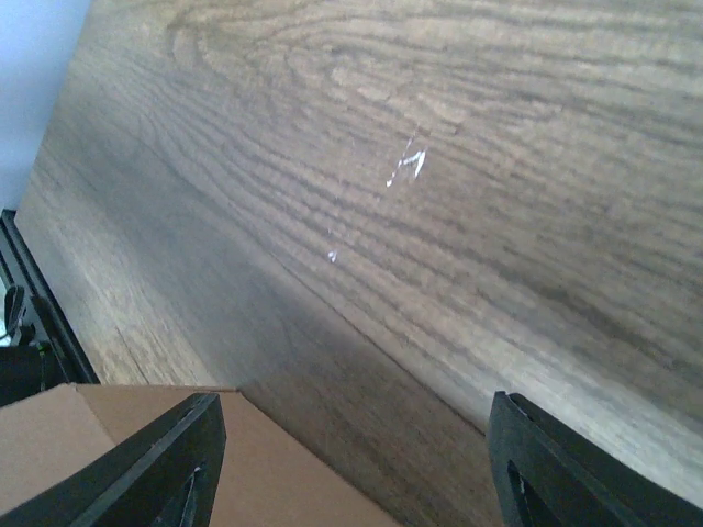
**Question:** Using depth, how far is the point at (179, 419) from the point at (355, 488)? Tell me briefly.
**Answer:** Best guess: 14.3 cm.

**Question:** Can you tell how far the point at (355, 488) is from the camera? Tell me briefly.
**Answer:** The point at (355, 488) sits about 19.6 cm away.

**Question:** How far away from the viewer does the point at (140, 458) sit? Tell me briefly.
**Answer:** It's about 6.4 cm away.

**Question:** Estimate how far from the lens the point at (79, 448) is. Tell me briefly.
**Answer:** I'd say 15.3 cm.

